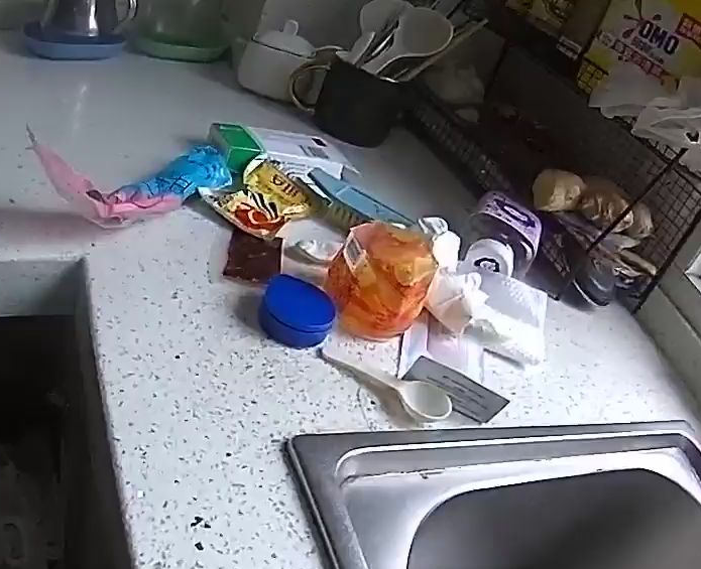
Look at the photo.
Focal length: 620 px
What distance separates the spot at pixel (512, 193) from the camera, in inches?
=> 24.6 inches
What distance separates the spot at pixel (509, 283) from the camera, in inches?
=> 18.7 inches
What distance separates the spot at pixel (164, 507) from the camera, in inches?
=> 9.4 inches
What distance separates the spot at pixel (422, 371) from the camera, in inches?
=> 13.9 inches
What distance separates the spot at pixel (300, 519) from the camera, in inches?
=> 10.3 inches
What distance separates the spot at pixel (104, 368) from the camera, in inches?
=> 11.4 inches
